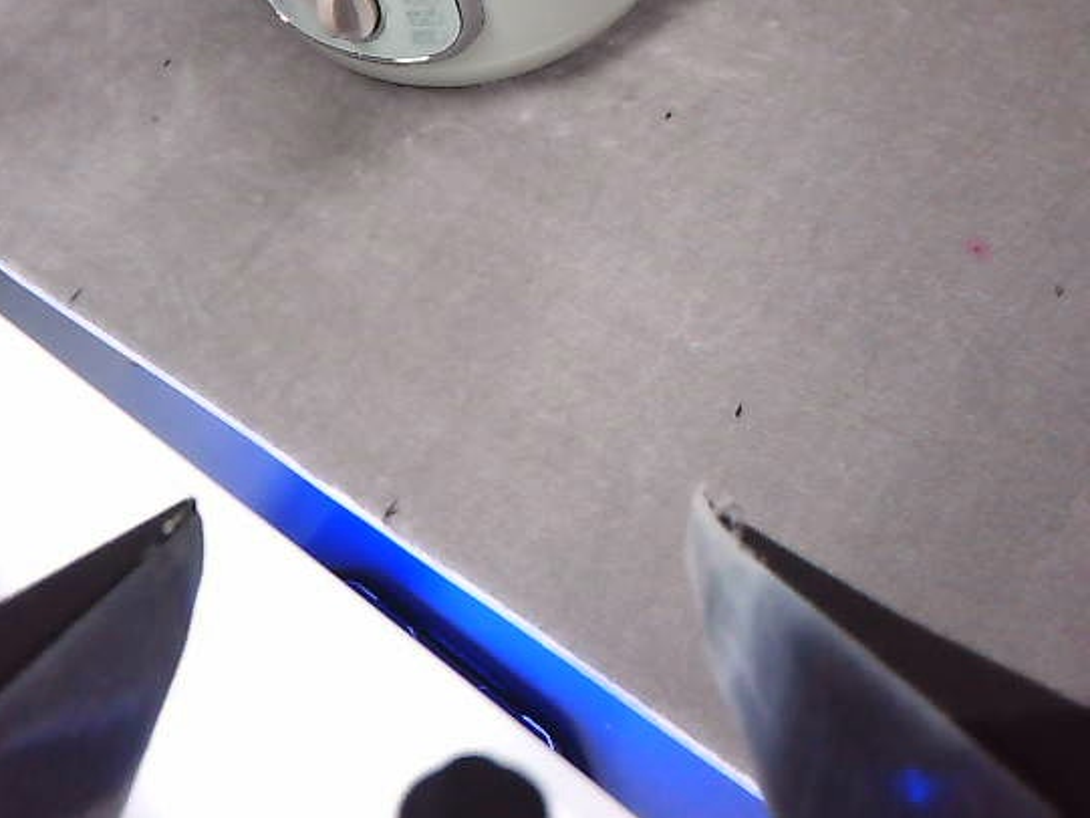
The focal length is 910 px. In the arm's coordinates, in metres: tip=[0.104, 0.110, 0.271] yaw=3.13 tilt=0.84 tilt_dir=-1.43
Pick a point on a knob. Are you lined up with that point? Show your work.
Knob: at (349, 13)
Going straight down, the gripper lands at: (558, 700)
Gap right in the image ≈ -0.080 m
Gap up in the image ≈ 0.288 m
Image right, in the arm's axes = (cos(yaw), sin(yaw)) = (cos(3.13), sin(3.13)) = (-1.000, 0.012)
Image up, in the arm's axes = (-sin(yaw), cos(yaw)) = (-0.012, -1.000)
Move = gap right * image right + gap up * image up = -0.080 * (-1.000, 0.012) + 0.288 * (-0.012, -1.000) = (0.077, -0.289) m
Target = tip + move = (0.104, 0.110) + (0.077, -0.289) = (0.181, -0.179) m
Length of the move = sqrt(0.077^2 + (-0.289)^2) = 0.299 m
Lined up (within 0.02 m)? 0.299 >= 0.02, so no
